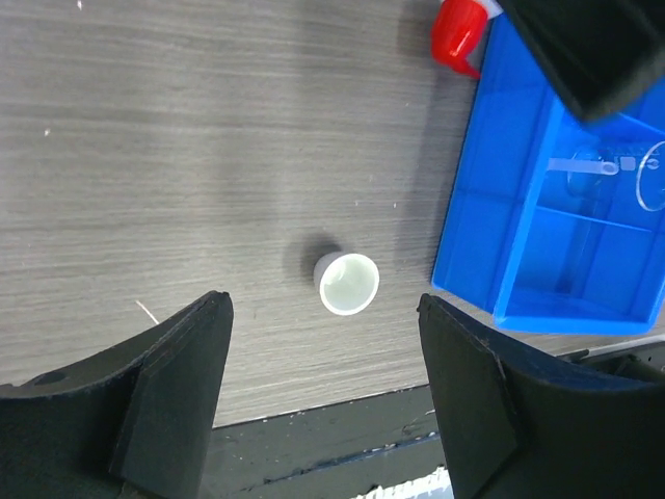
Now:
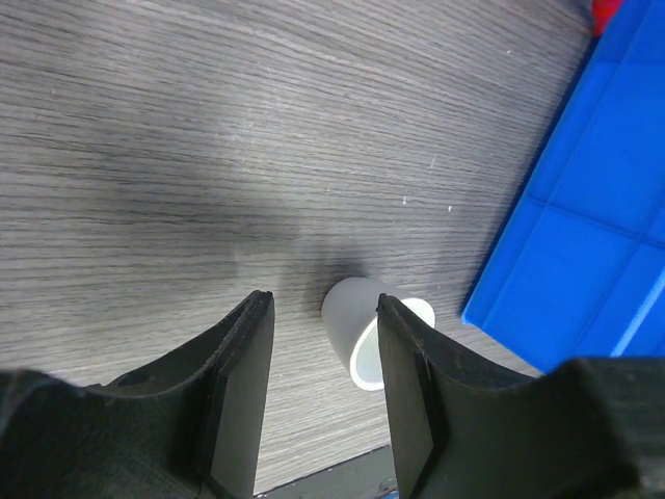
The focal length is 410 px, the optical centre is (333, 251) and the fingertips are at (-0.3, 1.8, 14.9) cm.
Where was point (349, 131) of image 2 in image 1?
[306, 168]
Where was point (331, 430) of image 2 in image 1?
[345, 368]
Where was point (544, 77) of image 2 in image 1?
[444, 112]
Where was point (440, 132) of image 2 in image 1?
[370, 159]
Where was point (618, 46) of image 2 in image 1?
[489, 83]
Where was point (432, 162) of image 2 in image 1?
[370, 177]
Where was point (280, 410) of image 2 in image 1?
[300, 345]
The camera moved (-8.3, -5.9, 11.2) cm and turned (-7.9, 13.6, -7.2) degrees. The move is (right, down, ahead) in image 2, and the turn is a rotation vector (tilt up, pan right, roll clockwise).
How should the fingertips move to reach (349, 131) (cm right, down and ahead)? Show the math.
In image 1: (306, 168)
Lens distortion: small
Corrected for the turn = (306, 168) rotated by (7.9, -13.6, 7.2) degrees = (217, 92)
Parallax in x = 217 - 349 = -132 px
Pixels from centre = 217 - 333 = -116 px
Depth = (focal length * move right - pixels from centre * move ahead) / parallax = (410 * (-8.3) - (-116) * 11.2) / (-132) = (-3403 - (-1299.2)) / (-132) = -2103.8 / (-132) = 15.9 cm
Right of the camera = (x - centre x) * depth / focal length = (349 - 333) * 15.9 / 410 = 0.6 cm
Down from the camera = (y - centre y) * depth / focal length = (131 - 251) * 15.9 / 410 = -4.7 cm
Offset = (right, down, depth) - fingertips = (0.6, -4.7, 15.9) - (-0.3, 1.8, 14.9) = (0.9, -6.5, 1.0) cm
Would closing now pinch that exact spot? no
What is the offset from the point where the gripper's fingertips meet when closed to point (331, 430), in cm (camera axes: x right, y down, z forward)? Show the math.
In image 1: (345, 368)
Lens distortion: small
Corrected for the turn = (345, 368) rotated by (7.9, -13.6, 7.2) degrees = (236, 305)
Parallax in y = 305 - 430 = -125 px
Pixels from centre = 305 - 251 = 54 px
Depth = (focal length * move down - pixels from centre * move ahead) / parallax = (410 * (-5.9) - 54 * 11.2) / (-125) = (-2419 - 604.8) / (-125) = -3023.8 / (-125) = 24.2 cm
Right of the camera = (x - centre x) * depth / focal length = (331 - 333) * 24.2 / 410 = -0.1 cm
Down from the camera = (y - centre y) * depth / focal length = (430 - 251) * 24.2 / 410 = 10.6 cm
Offset = (right, down, depth) - fingertips = (-0.1, 10.6, 24.2) - (-0.3, 1.8, 14.9) = (0.2, 8.8, 9.3) cm
Would closing now pinch that exact spot? no
